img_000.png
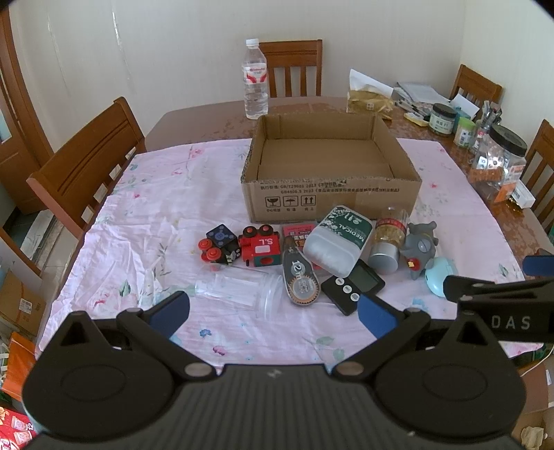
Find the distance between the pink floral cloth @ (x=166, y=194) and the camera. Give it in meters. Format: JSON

{"answer_m": 0.442}

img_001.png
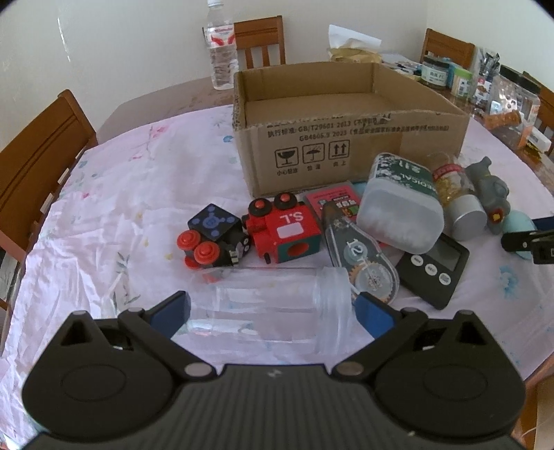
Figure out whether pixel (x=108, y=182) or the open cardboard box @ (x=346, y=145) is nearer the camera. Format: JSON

{"answer": "open cardboard box @ (x=346, y=145)"}

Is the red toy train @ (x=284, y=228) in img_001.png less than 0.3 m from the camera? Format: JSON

{"answer": true}

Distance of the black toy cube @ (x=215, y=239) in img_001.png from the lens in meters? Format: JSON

{"answer_m": 0.186}

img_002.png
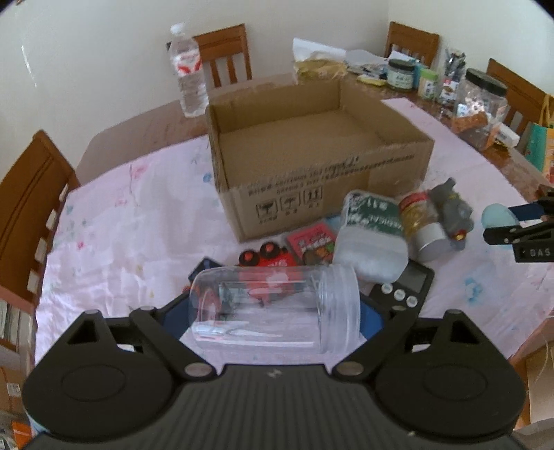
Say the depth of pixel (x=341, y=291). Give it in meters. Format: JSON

{"answer_m": 0.120}

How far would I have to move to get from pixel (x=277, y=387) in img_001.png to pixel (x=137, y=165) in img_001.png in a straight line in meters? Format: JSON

{"answer_m": 0.349}

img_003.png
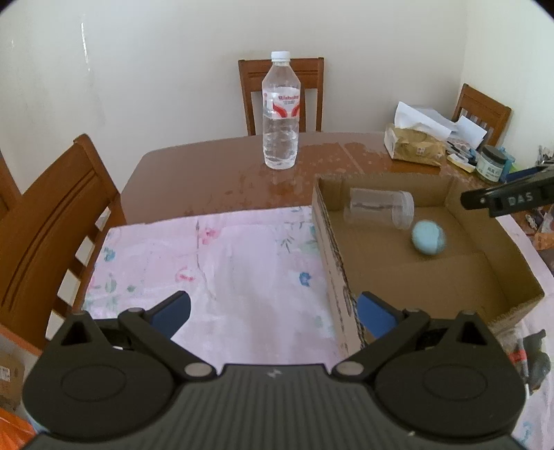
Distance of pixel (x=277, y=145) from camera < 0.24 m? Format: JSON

{"answer": false}

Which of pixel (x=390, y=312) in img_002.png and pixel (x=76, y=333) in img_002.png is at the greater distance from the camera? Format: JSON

{"answer": "pixel (x=390, y=312) in img_002.png"}

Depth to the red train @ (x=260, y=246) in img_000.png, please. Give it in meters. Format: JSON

{"answer_m": 0.321}

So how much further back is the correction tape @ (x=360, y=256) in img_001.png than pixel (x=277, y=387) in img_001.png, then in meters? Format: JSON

{"answer_m": 0.118}

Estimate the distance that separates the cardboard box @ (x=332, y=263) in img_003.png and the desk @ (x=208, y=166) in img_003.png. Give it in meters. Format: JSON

{"answer_m": 0.357}

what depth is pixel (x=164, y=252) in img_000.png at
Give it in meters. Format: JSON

{"answer_m": 0.351}

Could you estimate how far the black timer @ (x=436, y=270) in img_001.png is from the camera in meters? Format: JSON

{"answer_m": 0.170}

